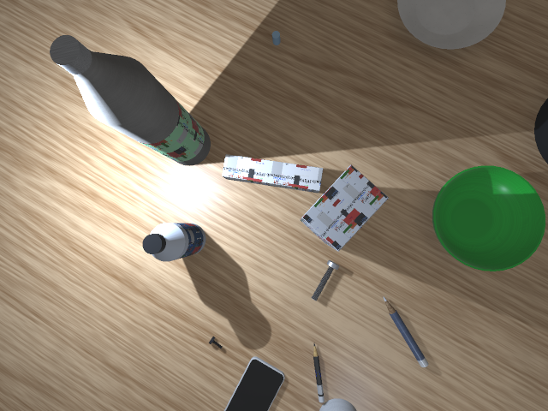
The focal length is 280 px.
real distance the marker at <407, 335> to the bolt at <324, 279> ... 174 mm.
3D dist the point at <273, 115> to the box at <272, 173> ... 132 mm.
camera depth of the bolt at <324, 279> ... 516 mm.
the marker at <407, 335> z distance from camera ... 499 mm.
